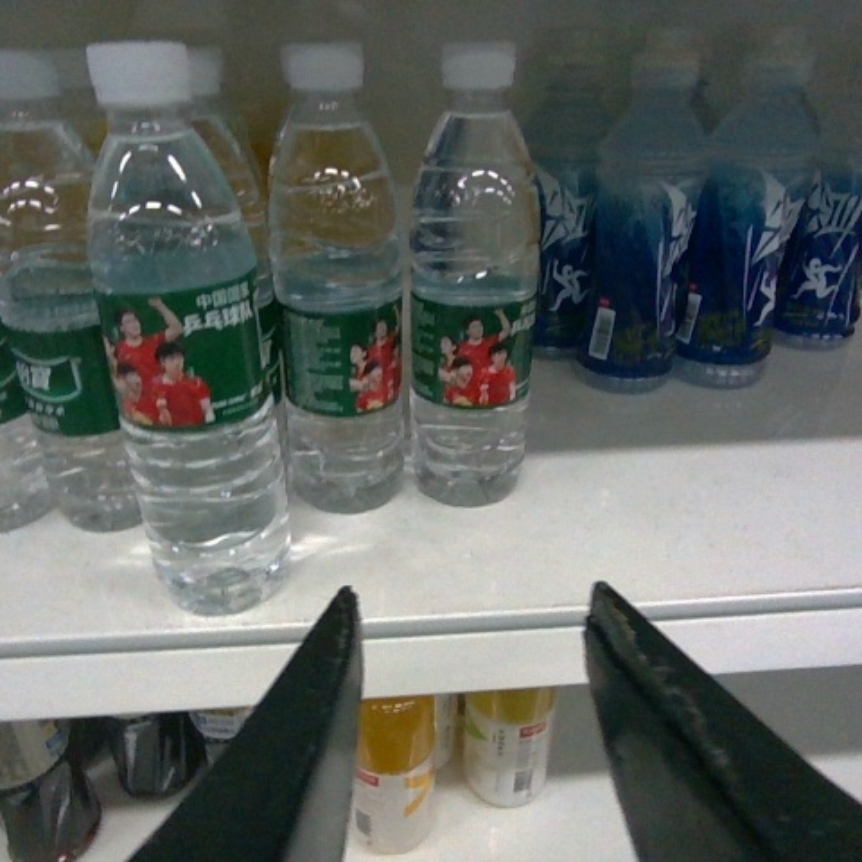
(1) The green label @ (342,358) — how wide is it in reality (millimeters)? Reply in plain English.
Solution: It's about 55 millimeters across.
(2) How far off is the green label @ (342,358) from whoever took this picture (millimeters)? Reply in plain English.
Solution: Roughly 336 millimeters.
